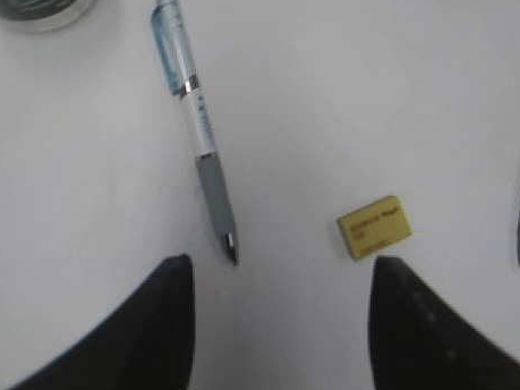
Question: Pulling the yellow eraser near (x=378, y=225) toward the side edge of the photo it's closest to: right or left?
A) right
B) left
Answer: A

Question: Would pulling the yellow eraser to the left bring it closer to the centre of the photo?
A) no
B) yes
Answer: B

